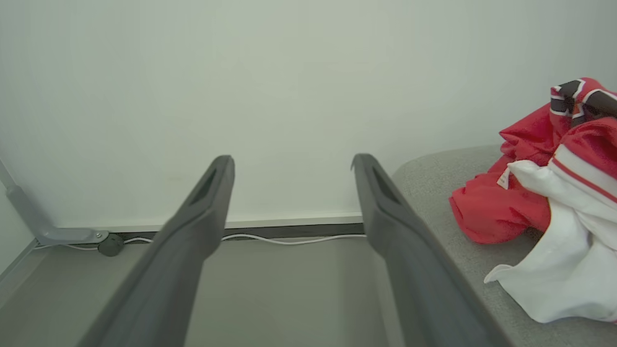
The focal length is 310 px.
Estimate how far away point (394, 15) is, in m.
0.508
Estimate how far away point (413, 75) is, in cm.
55.4
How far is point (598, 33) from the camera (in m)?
0.484
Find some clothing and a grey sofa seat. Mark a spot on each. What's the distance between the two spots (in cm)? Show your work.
Clothing: pixel (588, 166), depth ≈ 21.2 cm
Grey sofa seat: pixel (585, 341), depth ≈ 20.3 cm
Offset across the image ≈ 12.4 cm
Depth offset = 21.2 - 20.3 = 0.9 cm
Distance = sqrt(offset across the image^2 + depth offset^2) = sqrt(12.4^2 + 0.9^2) = 12.4 cm
